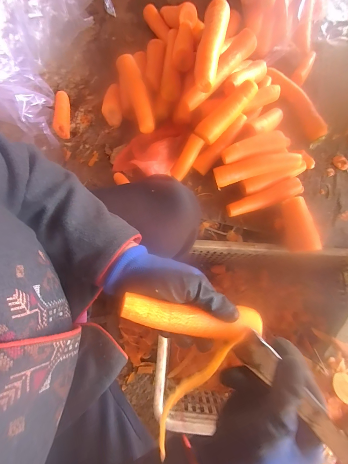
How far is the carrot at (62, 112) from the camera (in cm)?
54.4
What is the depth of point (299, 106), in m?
0.511
